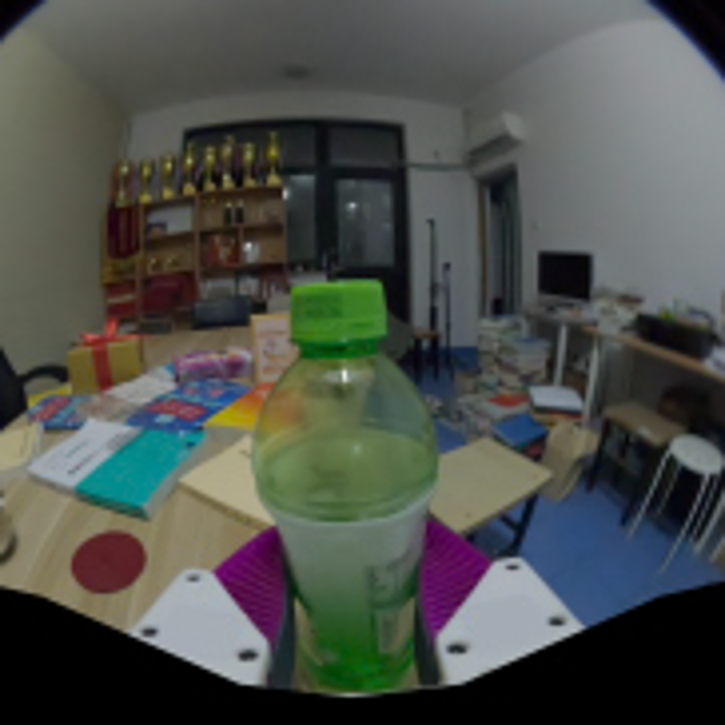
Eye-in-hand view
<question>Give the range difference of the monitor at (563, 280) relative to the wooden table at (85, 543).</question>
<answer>6.3 feet farther.</answer>
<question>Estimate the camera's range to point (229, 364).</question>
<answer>Approximately 2.5 feet.</answer>
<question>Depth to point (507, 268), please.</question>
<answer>The camera is 11.1 feet from point (507, 268).</answer>
